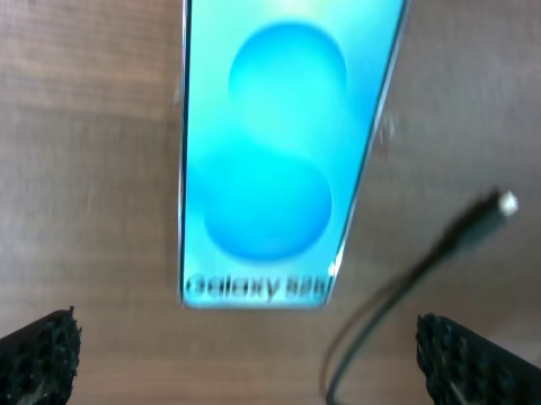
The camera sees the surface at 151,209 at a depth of 14.6 cm.
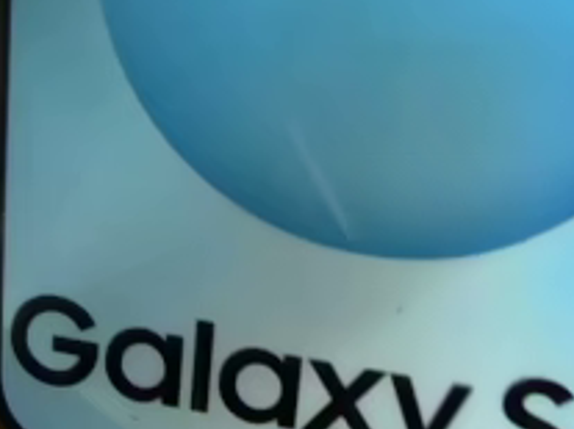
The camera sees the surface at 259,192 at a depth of 7.6 cm.
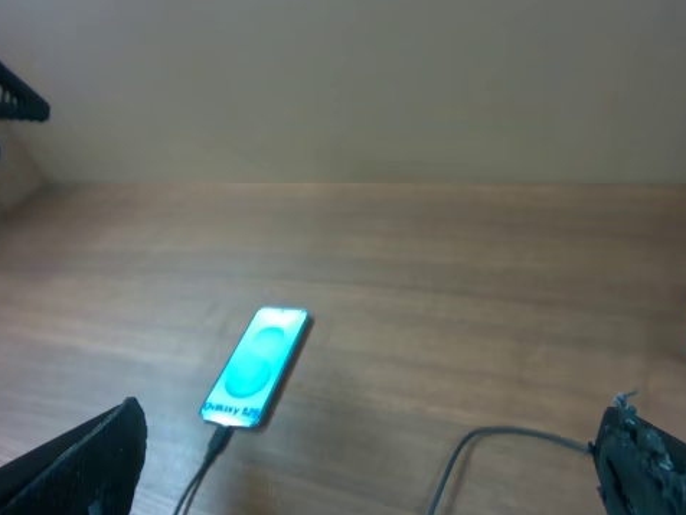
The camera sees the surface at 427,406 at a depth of 42.4 cm.
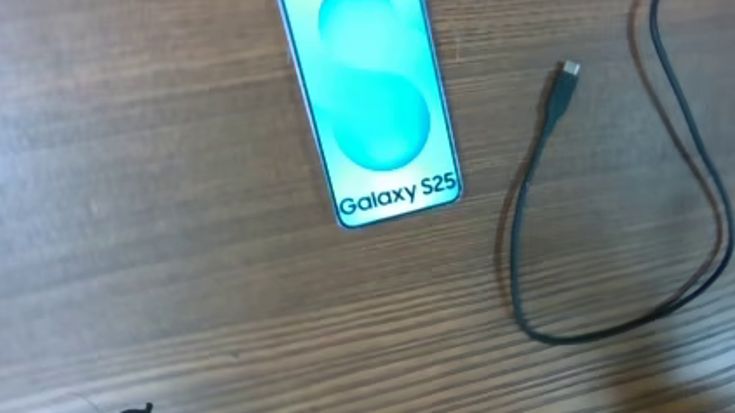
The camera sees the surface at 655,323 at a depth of 34.5 cm.
